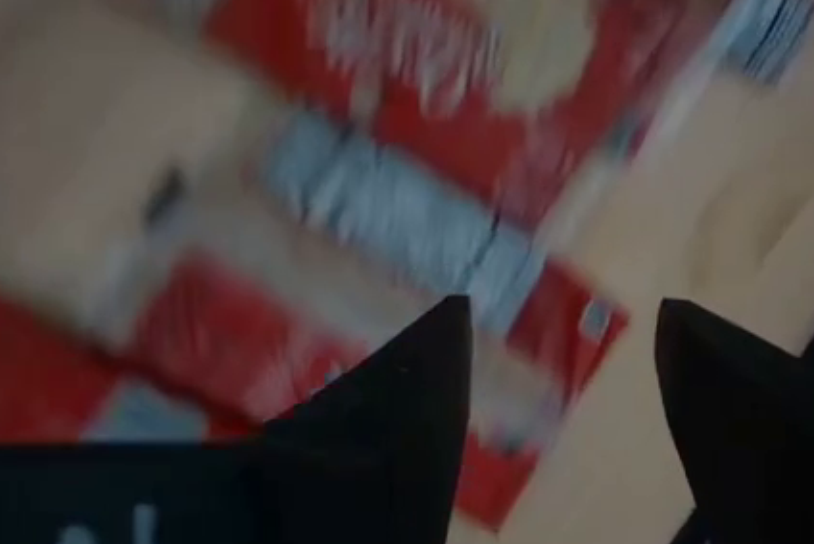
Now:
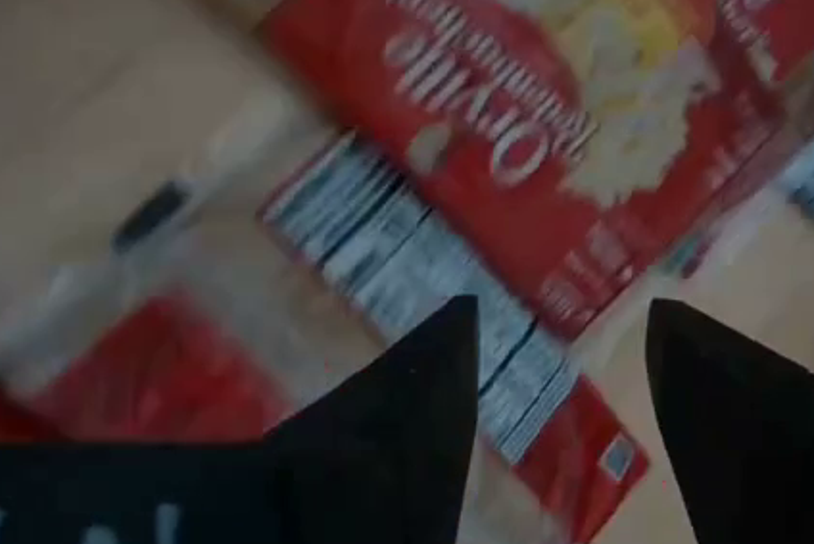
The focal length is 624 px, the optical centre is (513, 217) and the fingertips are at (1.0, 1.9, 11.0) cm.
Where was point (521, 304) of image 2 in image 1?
[480, 207]
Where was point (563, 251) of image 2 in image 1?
[505, 158]
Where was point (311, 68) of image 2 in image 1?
[254, 59]
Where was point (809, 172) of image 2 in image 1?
[734, 37]
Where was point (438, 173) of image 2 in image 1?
[380, 117]
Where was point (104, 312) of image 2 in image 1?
[152, 274]
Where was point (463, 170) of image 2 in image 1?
[401, 109]
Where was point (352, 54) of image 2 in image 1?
[283, 38]
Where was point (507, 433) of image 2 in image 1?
[493, 312]
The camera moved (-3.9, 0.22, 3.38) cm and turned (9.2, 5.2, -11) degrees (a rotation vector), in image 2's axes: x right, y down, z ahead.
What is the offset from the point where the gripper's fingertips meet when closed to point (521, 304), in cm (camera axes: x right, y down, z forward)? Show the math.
In image 1: (480, 207)
Lens distortion: small
Corrected for the turn = (480, 207) rotated by (-9.2, -5.2, 11) degrees = (415, 296)
Shift in x = 415 - 521 = -106 px
Pixels from centre = 415 - 513 = -98 px
Depth = (focal length * move right - pixels from centre * move ahead) / shift = (624 * (-3.9) - (-98) * 3.38) / (-106) = (-2433.6 - (-331.24)) / (-106) = -2102.36 / (-106) = 19.8 cm
Right of the camera = (x - centre x) * depth / focal length = (521 - 513) * 19.8 / 624 = 0.3 cm
Down from the camera = (y - centre y) * depth / focal length = (304 - 217) * 19.8 / 624 = 2.8 cm
Offset = (right, down, depth) - fingertips = (0.3, 2.8, 19.8) - (1.0, 1.9, 11.0) = (-0.7, 0.9, 8.8) cm
Would closing now pinch that exact spot? no
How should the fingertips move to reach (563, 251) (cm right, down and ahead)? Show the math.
In image 1: (505, 158)
Lens distortion: small
Corrected for the turn = (505, 158) rotated by (-9.2, -5.2, 11) degrees = (450, 252)
Shift in x = 450 - 563 = -113 px
Pixels from centre = 450 - 513 = -63 px
Depth = (focal length * move right - pixels from centre * move ahead) / shift = (624 * (-3.9) - (-63) * 3.38) / (-113) = (-2433.6 - (-212.94)) / (-113) = -2220.66 / (-113) = 19.7 cm
Right of the camera = (x - centre x) * depth / focal length = (563 - 513) * 19.7 / 624 = 1.6 cm
Down from the camera = (y - centre y) * depth / focal length = (251 - 217) * 19.7 / 624 = 1.1 cm
Offset = (right, down, depth) - fingertips = (1.6, 1.1, 19.7) - (1.0, 1.9, 11.0) = (0.6, -0.8, 8.7) cm
Would closing now pinch that exact spot? no
